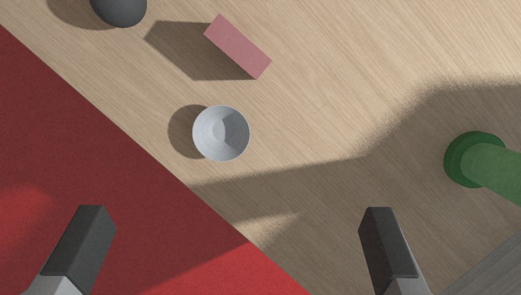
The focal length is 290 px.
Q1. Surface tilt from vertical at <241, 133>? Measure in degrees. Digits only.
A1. 39

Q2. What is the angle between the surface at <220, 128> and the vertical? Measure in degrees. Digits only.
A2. 90

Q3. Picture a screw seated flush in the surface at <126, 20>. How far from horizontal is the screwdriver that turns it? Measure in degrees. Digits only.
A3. 23

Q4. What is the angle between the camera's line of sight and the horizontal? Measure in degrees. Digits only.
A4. 77

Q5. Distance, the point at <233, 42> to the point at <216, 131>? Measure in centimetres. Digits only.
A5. 14

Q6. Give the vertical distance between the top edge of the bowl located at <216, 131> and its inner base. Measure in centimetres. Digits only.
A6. 3

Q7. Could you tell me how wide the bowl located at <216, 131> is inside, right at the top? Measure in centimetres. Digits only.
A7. 8

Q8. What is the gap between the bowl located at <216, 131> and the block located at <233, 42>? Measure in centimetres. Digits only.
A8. 5

